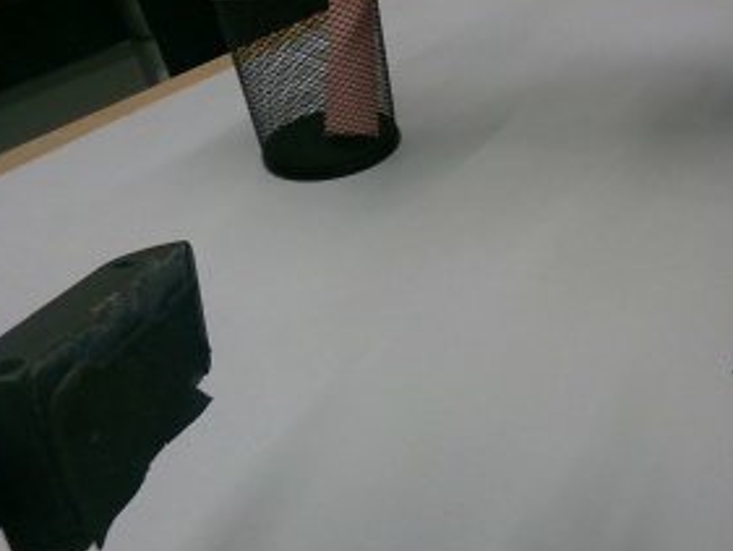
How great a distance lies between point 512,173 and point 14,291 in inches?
9.77

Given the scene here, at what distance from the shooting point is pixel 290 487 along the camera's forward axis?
170 millimetres

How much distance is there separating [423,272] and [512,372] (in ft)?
0.220

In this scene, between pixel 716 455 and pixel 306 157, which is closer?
pixel 716 455

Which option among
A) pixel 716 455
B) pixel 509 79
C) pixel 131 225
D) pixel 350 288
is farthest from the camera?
pixel 509 79

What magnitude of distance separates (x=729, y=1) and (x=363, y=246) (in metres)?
0.438

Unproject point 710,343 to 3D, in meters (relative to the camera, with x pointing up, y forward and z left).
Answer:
(-0.023, 0.180, -0.117)

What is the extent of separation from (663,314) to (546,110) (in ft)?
0.626

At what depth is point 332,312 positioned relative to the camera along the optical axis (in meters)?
0.230

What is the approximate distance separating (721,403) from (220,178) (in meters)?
0.284

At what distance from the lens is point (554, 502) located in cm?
14.8

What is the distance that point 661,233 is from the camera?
23.1 centimetres

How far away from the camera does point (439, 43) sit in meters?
0.481

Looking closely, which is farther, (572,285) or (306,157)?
(306,157)

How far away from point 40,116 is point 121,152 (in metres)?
1.457

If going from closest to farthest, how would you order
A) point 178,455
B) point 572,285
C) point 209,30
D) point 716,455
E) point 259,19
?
point 716,455 → point 178,455 → point 572,285 → point 259,19 → point 209,30

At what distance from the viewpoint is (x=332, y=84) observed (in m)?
0.299

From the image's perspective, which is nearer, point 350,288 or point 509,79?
point 350,288

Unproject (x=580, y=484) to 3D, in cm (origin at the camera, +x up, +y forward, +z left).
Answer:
(-5.8, 15.0, -6.0)

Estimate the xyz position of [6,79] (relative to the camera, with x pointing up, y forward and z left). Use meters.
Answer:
(0.499, 1.569, 0.910)

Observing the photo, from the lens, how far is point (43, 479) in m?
0.065

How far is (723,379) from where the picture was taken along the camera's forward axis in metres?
0.167

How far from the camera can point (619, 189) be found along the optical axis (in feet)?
0.863
